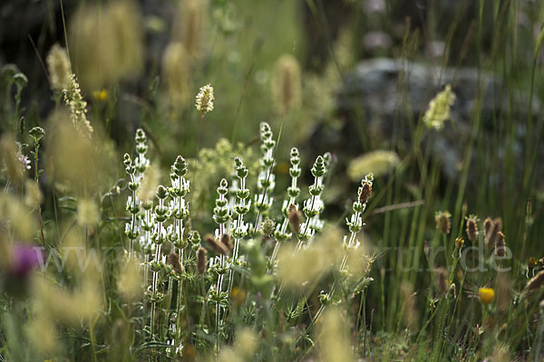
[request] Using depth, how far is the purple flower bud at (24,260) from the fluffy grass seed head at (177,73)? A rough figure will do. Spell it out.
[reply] Fourteen centimetres.
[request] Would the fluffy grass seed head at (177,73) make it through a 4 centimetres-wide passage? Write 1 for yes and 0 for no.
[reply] 1
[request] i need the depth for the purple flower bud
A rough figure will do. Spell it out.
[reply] Forty-five centimetres.
